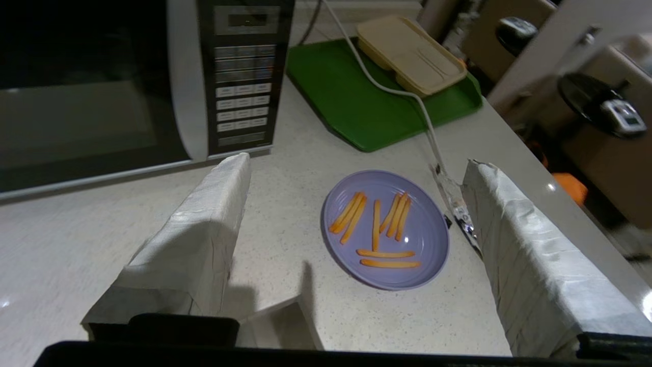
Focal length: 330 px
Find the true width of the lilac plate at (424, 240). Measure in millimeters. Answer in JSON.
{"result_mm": 191}

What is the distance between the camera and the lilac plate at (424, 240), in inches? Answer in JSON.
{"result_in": 19.8}

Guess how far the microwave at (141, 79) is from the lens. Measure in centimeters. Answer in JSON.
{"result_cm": 33.3}

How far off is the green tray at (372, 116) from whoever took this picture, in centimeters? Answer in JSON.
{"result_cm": 59.2}

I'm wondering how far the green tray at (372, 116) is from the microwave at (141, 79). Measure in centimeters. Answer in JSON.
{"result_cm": 37.7}

